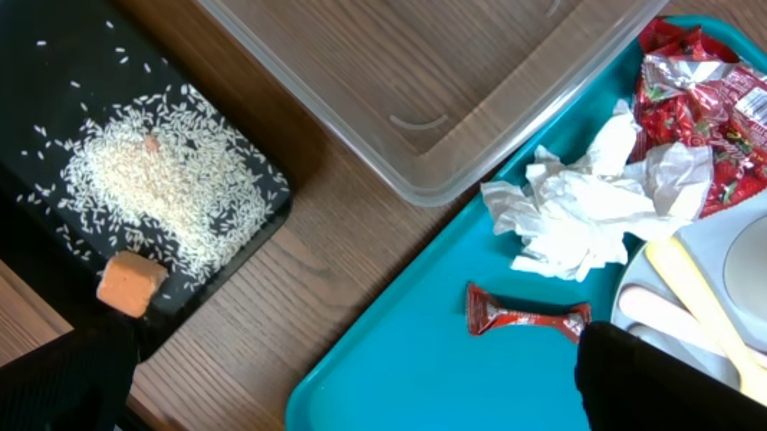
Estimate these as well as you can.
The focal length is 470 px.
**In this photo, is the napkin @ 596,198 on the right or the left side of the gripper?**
right

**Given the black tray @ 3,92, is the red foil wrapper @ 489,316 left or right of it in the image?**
right

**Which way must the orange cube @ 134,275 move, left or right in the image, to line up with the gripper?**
right

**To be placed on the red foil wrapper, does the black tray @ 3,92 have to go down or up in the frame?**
down

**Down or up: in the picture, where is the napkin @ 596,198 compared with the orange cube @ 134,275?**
up

